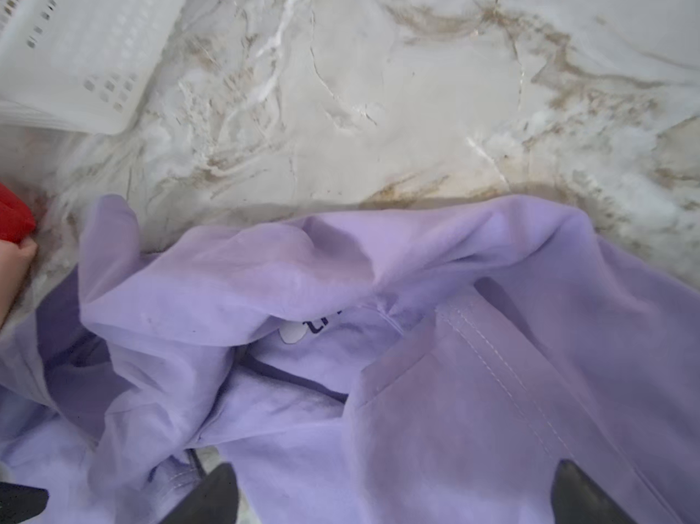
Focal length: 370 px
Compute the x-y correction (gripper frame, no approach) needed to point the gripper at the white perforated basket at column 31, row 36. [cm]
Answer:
25.0 cm left, 10.8 cm up
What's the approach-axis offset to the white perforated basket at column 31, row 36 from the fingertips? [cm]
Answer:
24.0 cm
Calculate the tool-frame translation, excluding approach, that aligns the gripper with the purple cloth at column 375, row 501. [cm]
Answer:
0.6 cm left, 6.0 cm down
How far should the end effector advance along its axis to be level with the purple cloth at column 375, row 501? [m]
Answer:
0.034 m
